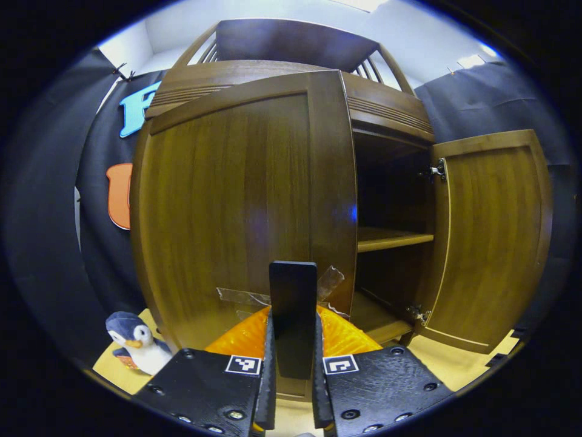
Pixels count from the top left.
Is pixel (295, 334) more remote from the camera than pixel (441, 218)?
No.
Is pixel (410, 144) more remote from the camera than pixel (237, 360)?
Yes.
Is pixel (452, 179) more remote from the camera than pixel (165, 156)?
Yes.
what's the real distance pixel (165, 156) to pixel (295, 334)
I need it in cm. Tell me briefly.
approx 22.9 cm
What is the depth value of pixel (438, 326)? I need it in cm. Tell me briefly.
About 26.6 cm.
